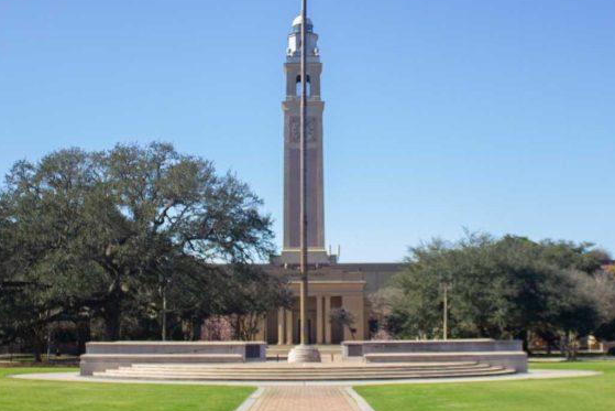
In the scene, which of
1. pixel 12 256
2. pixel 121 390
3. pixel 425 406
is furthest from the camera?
pixel 12 256

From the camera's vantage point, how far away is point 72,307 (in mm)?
52179

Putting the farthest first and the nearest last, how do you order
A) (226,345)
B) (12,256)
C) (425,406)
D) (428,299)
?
(428,299), (12,256), (226,345), (425,406)

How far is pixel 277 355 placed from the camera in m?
53.4

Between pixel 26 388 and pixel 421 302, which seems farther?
pixel 421 302

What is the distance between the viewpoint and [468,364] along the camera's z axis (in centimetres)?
3650

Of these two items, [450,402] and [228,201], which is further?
[228,201]

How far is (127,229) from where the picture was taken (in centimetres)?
4993

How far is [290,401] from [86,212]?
26.8m

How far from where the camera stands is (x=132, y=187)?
167 feet

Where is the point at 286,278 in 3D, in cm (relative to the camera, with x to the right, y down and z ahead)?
(-150, 515, 6920)

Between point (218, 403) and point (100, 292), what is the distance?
28041 millimetres

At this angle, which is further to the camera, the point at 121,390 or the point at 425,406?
the point at 121,390

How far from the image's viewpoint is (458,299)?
189ft

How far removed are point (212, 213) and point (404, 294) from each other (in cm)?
1759

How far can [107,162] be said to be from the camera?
52.2 meters

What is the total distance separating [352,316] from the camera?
258ft

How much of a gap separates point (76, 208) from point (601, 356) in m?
36.9

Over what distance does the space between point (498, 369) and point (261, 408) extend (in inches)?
637

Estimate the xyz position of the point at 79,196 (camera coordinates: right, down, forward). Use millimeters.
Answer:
(-12153, -484, 51293)

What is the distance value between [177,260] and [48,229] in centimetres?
678

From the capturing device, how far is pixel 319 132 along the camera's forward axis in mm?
78589

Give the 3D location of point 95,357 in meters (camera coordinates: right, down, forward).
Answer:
(-8.21, 5.84, 37.62)
